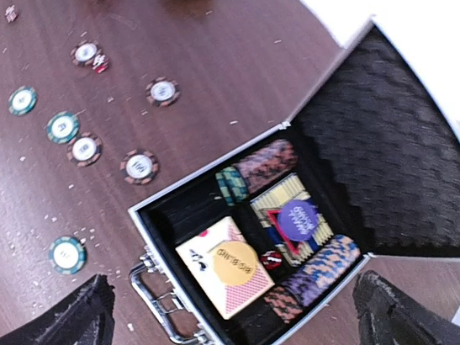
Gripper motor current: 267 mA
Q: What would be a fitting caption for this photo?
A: Open poker set on a table
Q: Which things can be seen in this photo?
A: An open case, poker chips, card decks, red dice and two round blind buttons on a brown table.
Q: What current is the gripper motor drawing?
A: 267 mA
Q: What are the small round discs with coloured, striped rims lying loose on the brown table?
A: Poker chips
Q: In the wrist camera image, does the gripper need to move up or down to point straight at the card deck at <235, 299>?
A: Down.
